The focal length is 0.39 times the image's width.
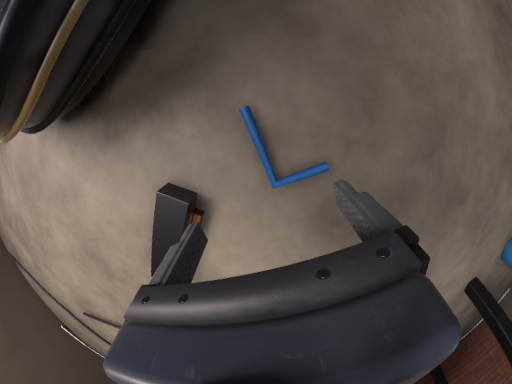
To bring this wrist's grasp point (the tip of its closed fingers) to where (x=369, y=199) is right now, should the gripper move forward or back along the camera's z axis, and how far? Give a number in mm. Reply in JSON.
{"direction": "back", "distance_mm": 52}

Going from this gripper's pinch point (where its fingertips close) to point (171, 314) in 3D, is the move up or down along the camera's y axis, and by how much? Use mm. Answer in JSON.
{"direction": "down", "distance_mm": 26}

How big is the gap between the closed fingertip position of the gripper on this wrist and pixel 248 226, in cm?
21.2

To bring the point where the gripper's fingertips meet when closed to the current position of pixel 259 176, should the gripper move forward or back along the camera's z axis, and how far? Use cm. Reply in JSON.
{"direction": "forward", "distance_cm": 16.9}

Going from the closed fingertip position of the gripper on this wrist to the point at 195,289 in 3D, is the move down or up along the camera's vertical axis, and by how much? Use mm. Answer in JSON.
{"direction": "down", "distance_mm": 19}

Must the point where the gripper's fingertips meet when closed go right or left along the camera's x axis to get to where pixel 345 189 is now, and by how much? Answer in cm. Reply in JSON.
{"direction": "right", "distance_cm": 5.2}

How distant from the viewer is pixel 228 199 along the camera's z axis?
13.45 inches

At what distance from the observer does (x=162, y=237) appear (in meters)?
0.327

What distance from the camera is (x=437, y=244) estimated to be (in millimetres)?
367

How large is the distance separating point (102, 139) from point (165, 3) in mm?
285

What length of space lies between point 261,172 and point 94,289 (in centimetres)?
76.2

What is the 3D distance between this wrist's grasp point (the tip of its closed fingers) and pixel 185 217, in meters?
0.197

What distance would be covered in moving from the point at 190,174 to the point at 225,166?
64 mm

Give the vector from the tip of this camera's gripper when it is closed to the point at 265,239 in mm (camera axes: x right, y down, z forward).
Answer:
(10, 72, 215)

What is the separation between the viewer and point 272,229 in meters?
0.360

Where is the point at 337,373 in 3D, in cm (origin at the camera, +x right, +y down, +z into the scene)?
(1.7, 3.7, 2.6)

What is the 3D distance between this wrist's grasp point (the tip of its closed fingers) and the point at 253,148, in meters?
0.174

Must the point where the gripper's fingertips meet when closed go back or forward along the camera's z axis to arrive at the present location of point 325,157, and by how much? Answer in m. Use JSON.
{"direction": "forward", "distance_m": 0.151}

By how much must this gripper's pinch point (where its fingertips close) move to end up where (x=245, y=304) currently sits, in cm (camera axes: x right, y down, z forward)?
(-1.1, 1.7, -10.1)

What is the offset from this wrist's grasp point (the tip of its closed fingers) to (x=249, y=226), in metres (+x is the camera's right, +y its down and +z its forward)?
(-0.020, 0.046, 0.205)
